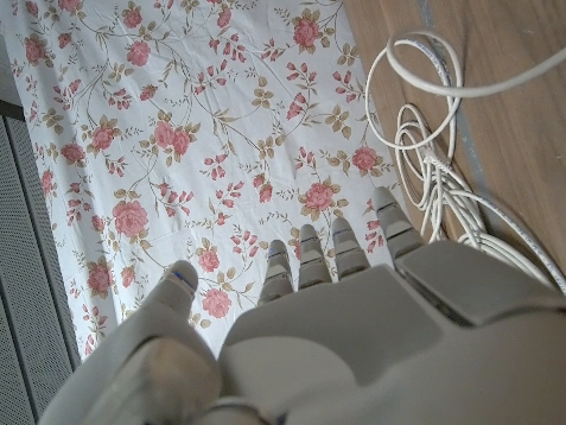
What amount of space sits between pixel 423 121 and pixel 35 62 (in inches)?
37.58

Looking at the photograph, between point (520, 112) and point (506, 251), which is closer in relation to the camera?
point (520, 112)

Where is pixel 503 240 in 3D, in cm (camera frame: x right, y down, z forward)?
(22.7, 2.7, 27.9)

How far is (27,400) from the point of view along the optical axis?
3.330 feet

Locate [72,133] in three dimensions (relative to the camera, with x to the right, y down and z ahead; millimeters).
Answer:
(-546, -188, 675)

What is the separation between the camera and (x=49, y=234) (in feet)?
4.286

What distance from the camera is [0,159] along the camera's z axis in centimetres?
121.6

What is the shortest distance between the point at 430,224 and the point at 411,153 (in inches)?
4.39

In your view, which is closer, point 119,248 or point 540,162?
point 540,162

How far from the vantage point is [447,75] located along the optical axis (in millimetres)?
290

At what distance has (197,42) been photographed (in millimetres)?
636

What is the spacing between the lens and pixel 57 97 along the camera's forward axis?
69.0 centimetres

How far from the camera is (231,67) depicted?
24.30 inches

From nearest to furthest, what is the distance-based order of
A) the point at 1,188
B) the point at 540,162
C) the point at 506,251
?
the point at 540,162 < the point at 506,251 < the point at 1,188

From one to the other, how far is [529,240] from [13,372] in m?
1.603

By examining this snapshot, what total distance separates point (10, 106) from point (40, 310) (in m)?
0.985

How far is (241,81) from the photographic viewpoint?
61.2cm

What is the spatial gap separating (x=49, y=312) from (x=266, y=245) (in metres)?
1.270

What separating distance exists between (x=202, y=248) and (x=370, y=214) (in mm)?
377

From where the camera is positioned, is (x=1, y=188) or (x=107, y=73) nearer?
(x=107, y=73)

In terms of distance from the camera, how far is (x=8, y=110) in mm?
1329

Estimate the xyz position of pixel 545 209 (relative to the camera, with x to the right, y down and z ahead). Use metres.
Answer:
(0.210, -0.002, 0.219)

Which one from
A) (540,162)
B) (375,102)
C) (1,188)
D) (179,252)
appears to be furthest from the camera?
(1,188)
